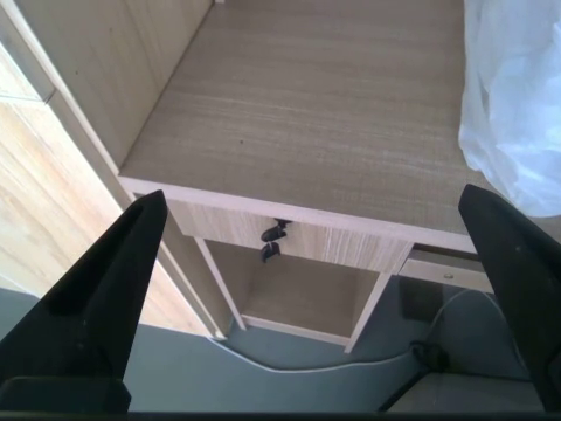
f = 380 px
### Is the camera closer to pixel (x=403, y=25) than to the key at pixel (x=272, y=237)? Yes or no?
No.

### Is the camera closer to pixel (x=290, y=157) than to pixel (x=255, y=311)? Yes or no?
Yes.

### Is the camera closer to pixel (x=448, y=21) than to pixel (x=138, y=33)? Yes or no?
No.

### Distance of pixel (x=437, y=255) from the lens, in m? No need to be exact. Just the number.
0.45

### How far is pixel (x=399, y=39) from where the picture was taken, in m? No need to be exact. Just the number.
0.51

